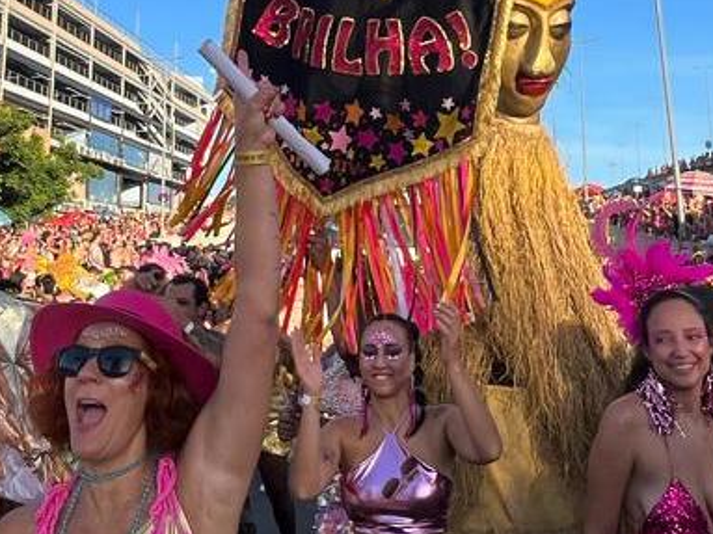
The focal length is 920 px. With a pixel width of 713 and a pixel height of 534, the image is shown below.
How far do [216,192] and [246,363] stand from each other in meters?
1.68

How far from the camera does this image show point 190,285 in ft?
17.8

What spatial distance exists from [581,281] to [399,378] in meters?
0.92

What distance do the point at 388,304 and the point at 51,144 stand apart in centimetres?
3741

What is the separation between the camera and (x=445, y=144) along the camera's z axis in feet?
9.67

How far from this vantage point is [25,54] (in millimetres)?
51019

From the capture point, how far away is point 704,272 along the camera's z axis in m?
2.86

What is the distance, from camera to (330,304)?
128 inches

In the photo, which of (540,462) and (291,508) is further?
(291,508)

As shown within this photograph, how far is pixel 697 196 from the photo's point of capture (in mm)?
26825

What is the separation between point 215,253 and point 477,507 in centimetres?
1416

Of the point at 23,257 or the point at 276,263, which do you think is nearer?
the point at 276,263

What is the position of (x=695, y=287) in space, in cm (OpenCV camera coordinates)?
(101, 6, 275)

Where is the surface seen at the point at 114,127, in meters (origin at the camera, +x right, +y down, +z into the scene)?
(-16.93, -9.71, 64.48)

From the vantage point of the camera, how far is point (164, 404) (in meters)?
1.71

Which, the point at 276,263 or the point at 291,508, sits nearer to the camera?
the point at 276,263

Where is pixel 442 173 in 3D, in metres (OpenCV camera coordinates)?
(0.28, -0.30, 2.98)

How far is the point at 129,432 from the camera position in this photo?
165 cm

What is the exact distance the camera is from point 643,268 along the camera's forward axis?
2.82 meters

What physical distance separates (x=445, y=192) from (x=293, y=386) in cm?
129

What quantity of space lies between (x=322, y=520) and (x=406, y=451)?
17.8 inches

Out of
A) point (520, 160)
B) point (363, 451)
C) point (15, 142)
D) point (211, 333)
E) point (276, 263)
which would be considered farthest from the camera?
point (15, 142)

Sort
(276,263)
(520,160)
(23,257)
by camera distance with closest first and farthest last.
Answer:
(276,263)
(520,160)
(23,257)
